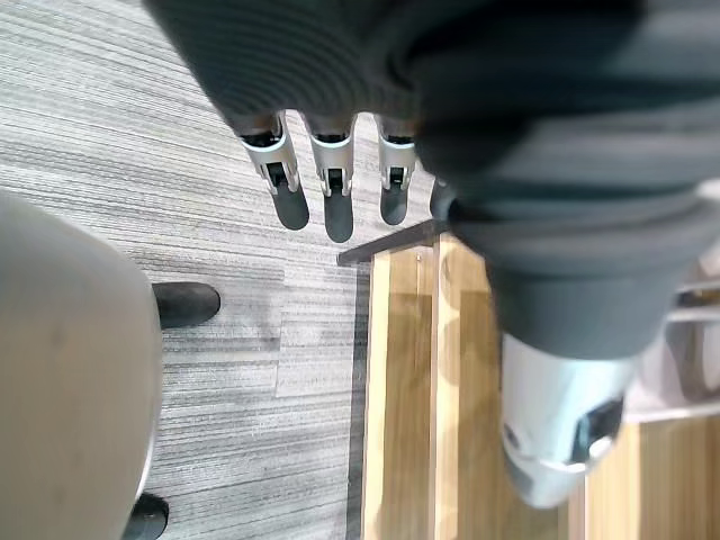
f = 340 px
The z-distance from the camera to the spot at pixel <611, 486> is 24 cm.
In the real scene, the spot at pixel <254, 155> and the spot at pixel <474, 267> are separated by 32 cm, point to point.
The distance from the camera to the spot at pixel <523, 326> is 6 cm.
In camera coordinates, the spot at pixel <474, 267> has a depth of 40 cm.
